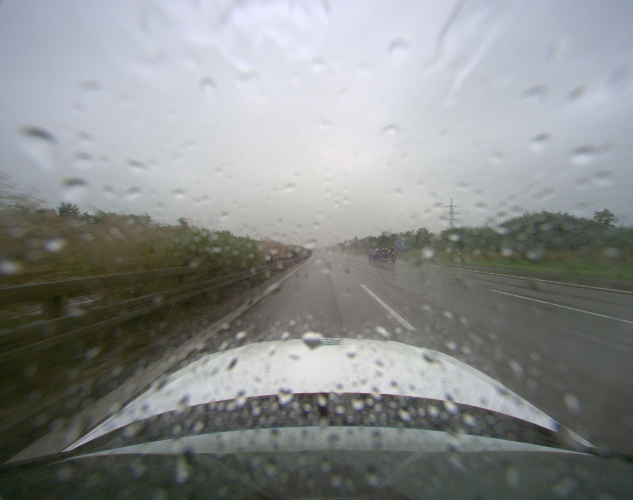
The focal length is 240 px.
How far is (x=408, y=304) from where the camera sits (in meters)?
6.54

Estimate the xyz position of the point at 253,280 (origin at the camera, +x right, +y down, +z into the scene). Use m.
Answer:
(-3.06, 1.44, 10.77)

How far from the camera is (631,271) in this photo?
1225 centimetres

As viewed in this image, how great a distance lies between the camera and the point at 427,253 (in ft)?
129

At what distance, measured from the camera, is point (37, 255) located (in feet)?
9.70

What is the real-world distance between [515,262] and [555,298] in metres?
16.4

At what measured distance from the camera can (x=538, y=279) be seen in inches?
434

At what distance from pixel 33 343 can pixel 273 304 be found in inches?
178

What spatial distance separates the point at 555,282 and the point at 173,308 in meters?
14.3

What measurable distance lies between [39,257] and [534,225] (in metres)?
28.8

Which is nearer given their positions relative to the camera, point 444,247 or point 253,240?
point 253,240

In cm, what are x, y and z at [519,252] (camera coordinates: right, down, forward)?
(1786, 36, 2133)

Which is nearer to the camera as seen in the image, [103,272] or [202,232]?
[103,272]

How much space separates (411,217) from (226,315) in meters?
47.9

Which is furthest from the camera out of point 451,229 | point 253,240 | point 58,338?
point 451,229

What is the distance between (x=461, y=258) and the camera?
28.6 meters

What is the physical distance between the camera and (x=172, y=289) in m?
5.52

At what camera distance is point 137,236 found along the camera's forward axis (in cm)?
465

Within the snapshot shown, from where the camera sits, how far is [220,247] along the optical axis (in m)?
6.98

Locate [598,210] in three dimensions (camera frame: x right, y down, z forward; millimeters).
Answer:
(20148, -2712, 17210)

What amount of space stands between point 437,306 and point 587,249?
1863cm

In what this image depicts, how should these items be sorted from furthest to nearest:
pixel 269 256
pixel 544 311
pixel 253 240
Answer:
1. pixel 269 256
2. pixel 253 240
3. pixel 544 311

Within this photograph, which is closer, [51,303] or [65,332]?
[65,332]
